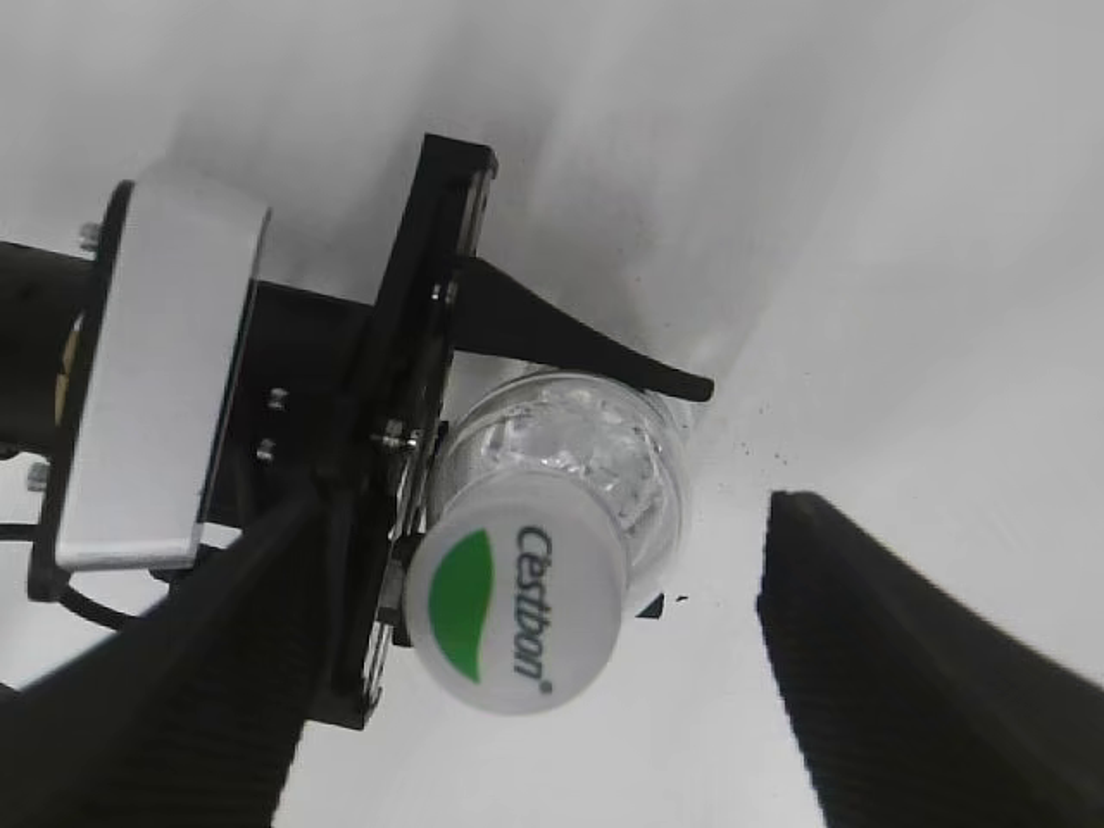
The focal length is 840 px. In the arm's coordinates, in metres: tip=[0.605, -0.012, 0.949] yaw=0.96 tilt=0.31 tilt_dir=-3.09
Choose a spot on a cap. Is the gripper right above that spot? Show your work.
Cap: at (514, 606)
Where the gripper would land: (547, 560)
Error right in the image ≈ -0.003 m
Error up in the image ≈ -0.003 m
Image right, in the arm's axes = (cos(yaw), sin(yaw)) = (cos(0.96), sin(0.96)) = (0.574, 0.819)
Image up, in the arm's axes = (-sin(yaw), cos(yaw)) = (-0.819, 0.574)
Move = error right × image right + error up × image up = -0.003 × (0.574, 0.819) + (-0.003) × (-0.819, 0.574) = (0.001, -0.004) m
Goal = tip + move = (0.605, -0.012) + (0.001, -0.004) = (0.606, -0.016) m
Distance to move = √(0.001² + (-0.004)²) = 0.004 m
Lined up (within 0.02 m)? 0.004 < 0.02, so yes
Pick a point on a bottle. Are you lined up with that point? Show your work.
Bottle: at (578, 457)
Where the gripper would land: (547, 560)
Error right in the image ≈ -0.006 m (as if seen from straight overhead; perspective puts the point's pixel right of the landing spot)
Error up in the image ≈ -0.004 m
Image right, in the arm's axes = (cos(yaw), sin(yaw)) = (cos(0.96), sin(0.96)) = (0.574, 0.819)
Image up, in the arm's axes = (-sin(yaw), cos(yaw)) = (-0.819, 0.574)
Move = error right × image right + error up × image up = -0.006 × (0.574, 0.819) + (-0.004) × (-0.819, 0.574) = (0.000, -0.007) m
Goal = tip + move = (0.605, -0.012) + (0.000, -0.007) = (0.605, -0.019) m
Distance to move = √(0.000² + (-0.007)²) = 0.007 m
Lined up (within 0.02 m)? 0.007 < 0.02, so yes
